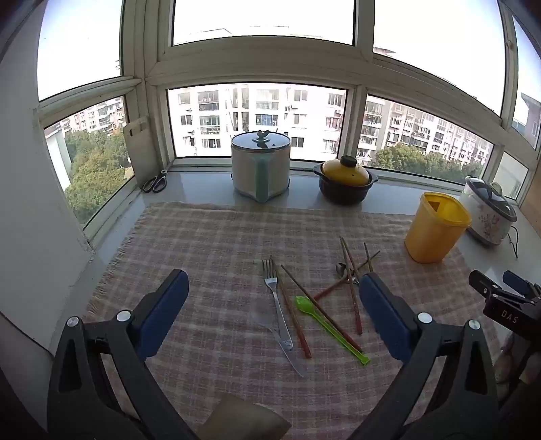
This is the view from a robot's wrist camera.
Is the spot at pixel (169, 75) further away from the camera than the spot at pixel (251, 390)?
Answer: Yes
From the camera's point of view, is the spot at pixel (370, 142) or the spot at pixel (153, 297) farther away?
Answer: The spot at pixel (370, 142)
Need the closer of the spot at pixel (396, 292) and the spot at pixel (369, 61) to the camera.
Answer: The spot at pixel (396, 292)
Could you estimate how far the spot at pixel (358, 256) is from the camera? Roughly is fine.
Answer: Approximately 42 centimeters
Now find how far the spot at pixel (251, 390) is from the spot at pixel (153, 297). Roughly is fine.
Answer: Approximately 25 centimeters
how far is it the spot at pixel (358, 256) to the spot at pixel (370, 142)
Roughly is fine.
Answer: Approximately 47 centimeters
